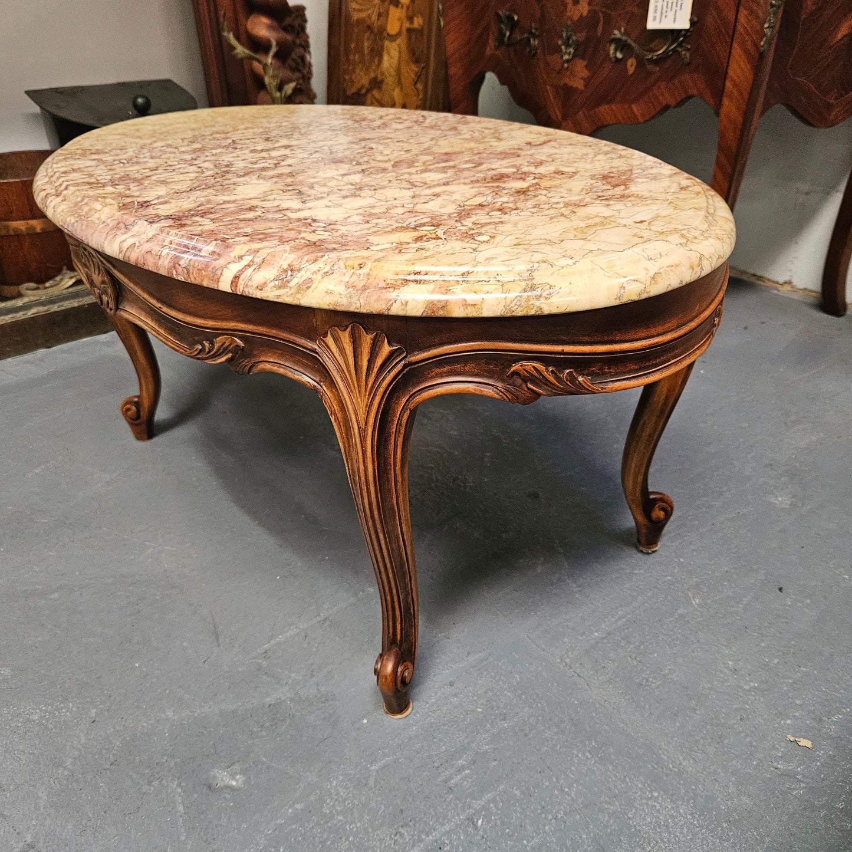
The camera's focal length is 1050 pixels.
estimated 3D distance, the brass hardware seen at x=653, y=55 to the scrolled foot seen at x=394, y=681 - 106 cm
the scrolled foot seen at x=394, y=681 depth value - 112 cm
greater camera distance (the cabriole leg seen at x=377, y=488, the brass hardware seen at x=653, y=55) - The brass hardware
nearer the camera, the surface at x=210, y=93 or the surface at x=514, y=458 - The surface at x=514, y=458
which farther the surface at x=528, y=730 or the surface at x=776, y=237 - The surface at x=776, y=237
